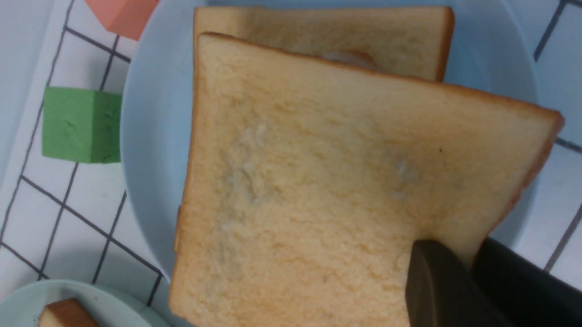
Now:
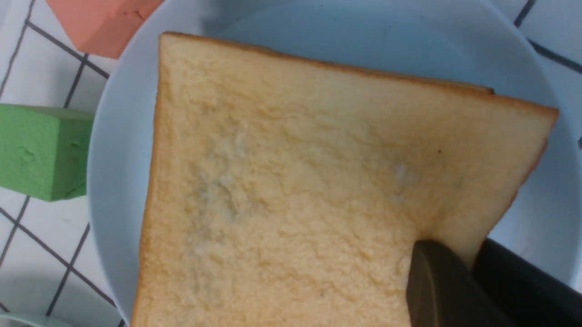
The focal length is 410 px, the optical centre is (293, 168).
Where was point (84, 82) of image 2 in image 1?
[113, 71]
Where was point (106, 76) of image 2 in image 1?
[129, 61]
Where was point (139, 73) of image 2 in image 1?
[159, 50]
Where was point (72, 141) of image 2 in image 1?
[106, 112]
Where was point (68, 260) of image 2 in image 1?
[107, 231]
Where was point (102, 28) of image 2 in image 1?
[126, 12]
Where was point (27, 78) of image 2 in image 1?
[67, 75]
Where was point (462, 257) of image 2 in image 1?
on the gripper
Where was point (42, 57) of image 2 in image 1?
[78, 56]
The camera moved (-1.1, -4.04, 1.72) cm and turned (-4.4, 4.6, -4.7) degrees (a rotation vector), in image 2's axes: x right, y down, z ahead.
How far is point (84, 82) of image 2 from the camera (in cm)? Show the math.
In image 1: (113, 71)
Lens distortion: small
Without the rotation = (113, 71) rotated by (4.4, -4.6, 4.7) degrees = (78, 16)
Parallax in y = 16 − 82 = -66 px
Pixels from centre = 16 − 168 = -152 px
Depth = (focal length × move down − pixels from centre × move ahead) ÷ parallax = (410 × (-4.04) − (-152) × 1.72) ÷ (-66) = (-1656.4 − (-261.44)) ÷ (-66) = -1394.96 ÷ (-66) = 21.1 cm
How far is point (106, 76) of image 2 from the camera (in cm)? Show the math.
In image 1: (129, 61)
Lens distortion: small
Without the rotation = (129, 61) rotated by (4.4, -4.6, 4.7) degrees = (96, 7)
Parallax in y = 7 − 76 = -69 px
Pixels from centre = 7 − 168 = -161 px
Depth = (focal length × move down − pixels from centre × move ahead) ÷ parallax = (410 × (-4.04) − (-161) × 1.72) ÷ (-69) = (-1656.4 − (-276.92)) ÷ (-69) = -1379.48 ÷ (-69) = 20.0 cm
